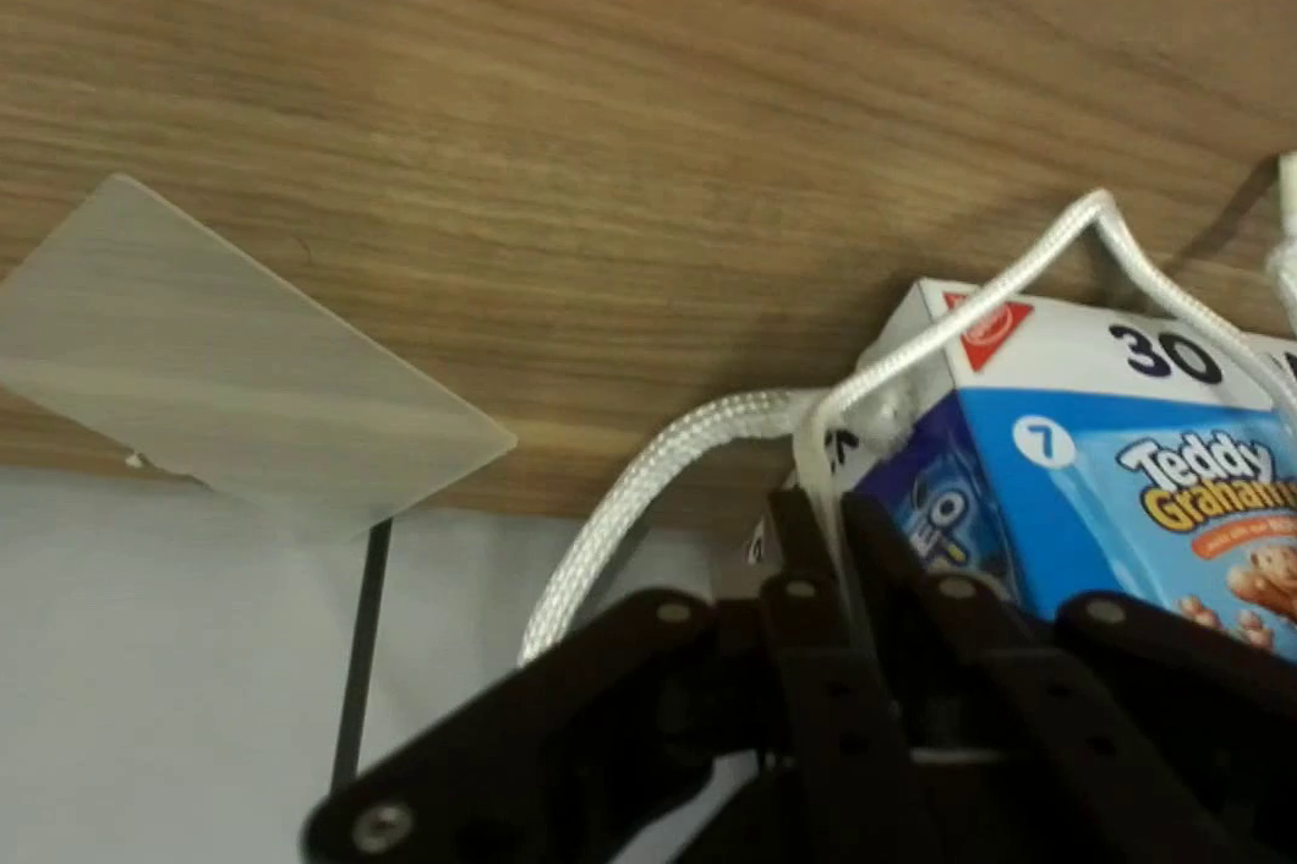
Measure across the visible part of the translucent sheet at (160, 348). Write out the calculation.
Real span ≈ 13.4 cm
Edge pixels: (27, 259), (401, 510)
Span in pixels = sqrt((401 - 27)^2 + (510 - 259)^2) = 450 px
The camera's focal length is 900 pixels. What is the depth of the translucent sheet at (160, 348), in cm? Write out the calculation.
Depth = focal length * real span / span in pixels = 900 * 13.4 / 450 = 26.8 cm
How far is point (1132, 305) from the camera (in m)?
0.264
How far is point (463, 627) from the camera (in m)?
0.322
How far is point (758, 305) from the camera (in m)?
0.255
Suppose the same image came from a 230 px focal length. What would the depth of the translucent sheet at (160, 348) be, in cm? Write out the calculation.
Depth = focal length * real span / span in pixels = 230 * 13.4 / 450 = 6.8 cm
